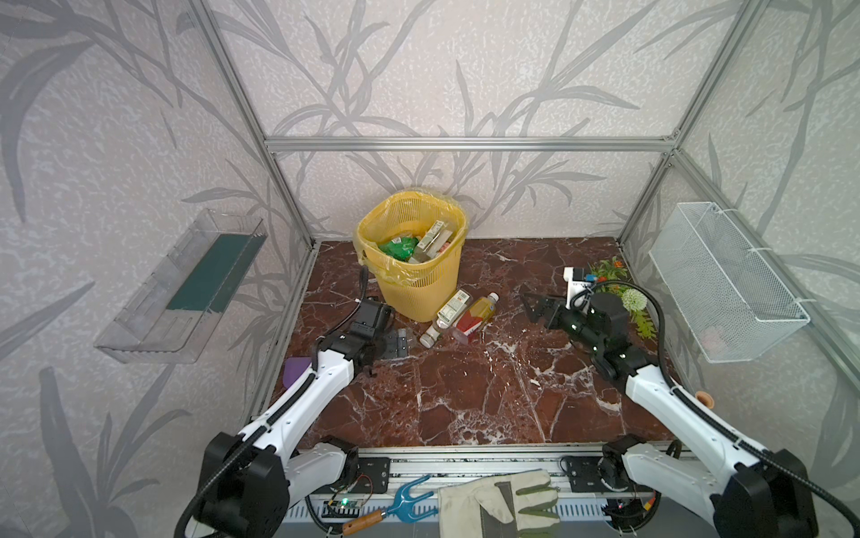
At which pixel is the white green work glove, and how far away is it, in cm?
(499, 506), 70.5 cm
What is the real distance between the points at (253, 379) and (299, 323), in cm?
19.4
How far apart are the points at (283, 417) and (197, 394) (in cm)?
45.3
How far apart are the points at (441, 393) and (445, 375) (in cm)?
5.2
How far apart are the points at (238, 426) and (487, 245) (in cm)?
92.6
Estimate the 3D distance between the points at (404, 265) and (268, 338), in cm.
56.5
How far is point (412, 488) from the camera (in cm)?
73.8
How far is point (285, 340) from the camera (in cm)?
99.8
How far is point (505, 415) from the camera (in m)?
0.841
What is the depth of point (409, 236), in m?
0.975
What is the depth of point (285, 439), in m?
0.430
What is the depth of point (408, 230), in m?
1.012
